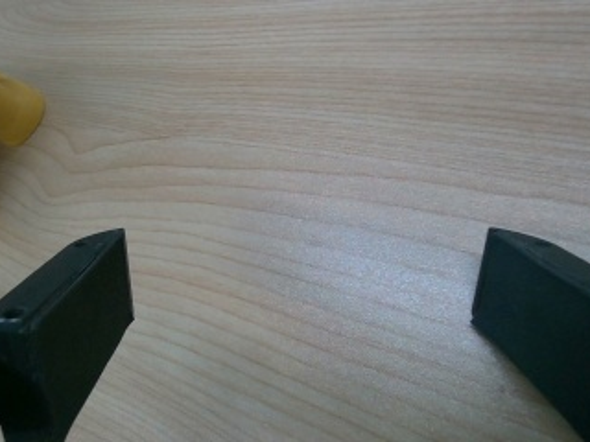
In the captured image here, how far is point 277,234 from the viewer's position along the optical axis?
5.27 inches

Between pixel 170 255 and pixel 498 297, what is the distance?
108 mm

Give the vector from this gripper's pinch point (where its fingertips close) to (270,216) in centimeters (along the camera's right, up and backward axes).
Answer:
(-0.9, 0.8, -2.5)

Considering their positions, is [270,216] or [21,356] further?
[270,216]

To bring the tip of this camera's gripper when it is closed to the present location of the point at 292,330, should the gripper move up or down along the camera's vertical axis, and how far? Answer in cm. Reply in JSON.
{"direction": "down", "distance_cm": 2.7}

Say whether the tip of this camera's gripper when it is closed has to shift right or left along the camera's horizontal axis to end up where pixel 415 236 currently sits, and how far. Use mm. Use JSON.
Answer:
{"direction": "right", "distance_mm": 33}

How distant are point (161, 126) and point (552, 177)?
0.15 m

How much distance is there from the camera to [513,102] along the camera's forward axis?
4.70 inches

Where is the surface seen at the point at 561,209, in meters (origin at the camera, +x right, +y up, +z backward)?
(0.067, 0.003, -0.106)

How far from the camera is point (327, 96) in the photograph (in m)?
0.15

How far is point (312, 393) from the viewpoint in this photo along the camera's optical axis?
0.369 ft

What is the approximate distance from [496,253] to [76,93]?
0.730 ft

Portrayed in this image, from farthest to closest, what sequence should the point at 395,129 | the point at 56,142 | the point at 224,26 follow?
the point at 56,142 → the point at 224,26 → the point at 395,129

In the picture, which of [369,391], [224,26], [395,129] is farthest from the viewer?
[224,26]

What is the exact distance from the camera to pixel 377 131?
13.3 centimetres

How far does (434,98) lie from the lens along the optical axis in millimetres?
129

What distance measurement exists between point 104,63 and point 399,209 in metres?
0.18

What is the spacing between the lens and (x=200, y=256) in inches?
5.62

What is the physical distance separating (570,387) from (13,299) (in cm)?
9.4

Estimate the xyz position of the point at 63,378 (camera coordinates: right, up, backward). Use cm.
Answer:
(-3.8, -2.6, -6.2)

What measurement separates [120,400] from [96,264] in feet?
0.27

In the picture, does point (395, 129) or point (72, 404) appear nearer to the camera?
point (72, 404)

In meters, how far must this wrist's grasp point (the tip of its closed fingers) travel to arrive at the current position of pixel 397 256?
0.03

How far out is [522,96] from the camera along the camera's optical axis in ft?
0.39

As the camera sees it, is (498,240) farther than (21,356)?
Yes

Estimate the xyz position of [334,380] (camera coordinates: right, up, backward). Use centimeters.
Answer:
(1.1, -4.4, -11.1)

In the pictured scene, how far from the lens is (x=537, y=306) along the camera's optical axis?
0.251 feet
